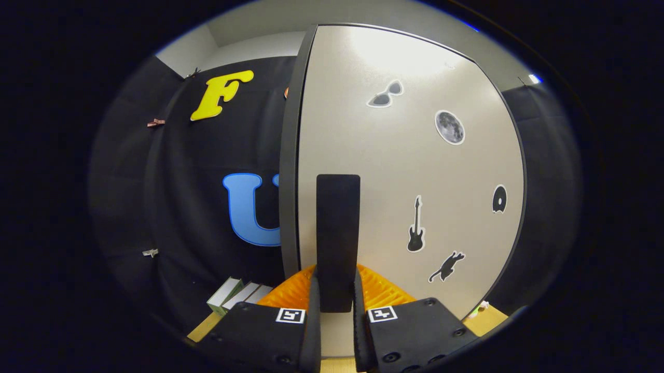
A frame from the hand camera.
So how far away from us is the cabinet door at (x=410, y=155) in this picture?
15 cm

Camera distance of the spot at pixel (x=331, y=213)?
11 cm

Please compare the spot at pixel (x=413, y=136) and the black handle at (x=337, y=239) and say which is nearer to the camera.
The black handle at (x=337, y=239)

